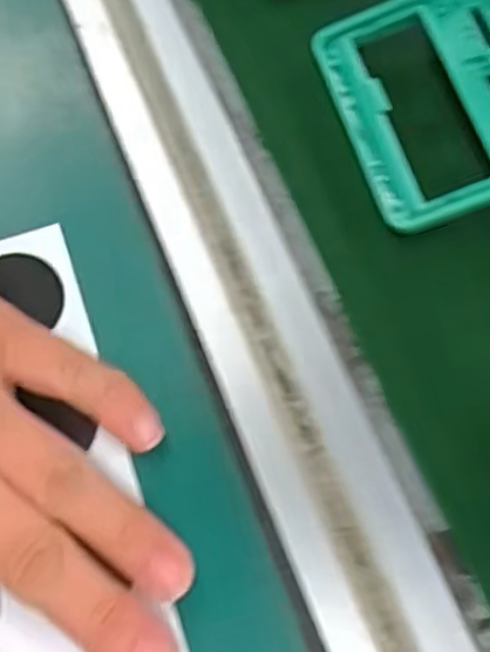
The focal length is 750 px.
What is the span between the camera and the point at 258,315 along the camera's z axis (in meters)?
0.233

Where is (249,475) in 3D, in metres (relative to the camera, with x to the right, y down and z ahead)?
(0.001, 0.041, 0.221)

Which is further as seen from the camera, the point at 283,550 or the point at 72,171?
the point at 72,171

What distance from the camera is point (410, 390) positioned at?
0.241m

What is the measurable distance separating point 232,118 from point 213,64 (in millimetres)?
25

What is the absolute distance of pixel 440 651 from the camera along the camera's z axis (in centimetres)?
21.5

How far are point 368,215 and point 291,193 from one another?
0.089 feet

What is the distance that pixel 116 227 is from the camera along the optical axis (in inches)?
9.42

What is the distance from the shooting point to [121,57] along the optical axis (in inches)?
9.91

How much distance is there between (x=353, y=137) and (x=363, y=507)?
12.0 cm

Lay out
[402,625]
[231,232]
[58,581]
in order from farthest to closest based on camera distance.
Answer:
[231,232] → [402,625] → [58,581]

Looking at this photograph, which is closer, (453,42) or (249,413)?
(249,413)

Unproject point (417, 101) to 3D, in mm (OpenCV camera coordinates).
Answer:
(62, -80, 258)

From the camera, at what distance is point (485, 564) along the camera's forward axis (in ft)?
0.752

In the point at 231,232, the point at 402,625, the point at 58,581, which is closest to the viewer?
the point at 58,581

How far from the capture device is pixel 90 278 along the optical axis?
0.779 ft

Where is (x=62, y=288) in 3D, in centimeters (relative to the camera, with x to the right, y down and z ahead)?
(-5.6, -1.2, 23.0)

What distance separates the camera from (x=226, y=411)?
0.736ft

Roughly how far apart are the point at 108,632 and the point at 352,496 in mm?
73

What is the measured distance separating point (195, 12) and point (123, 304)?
119 mm

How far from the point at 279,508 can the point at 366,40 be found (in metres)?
0.162

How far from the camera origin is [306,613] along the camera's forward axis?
0.702 ft
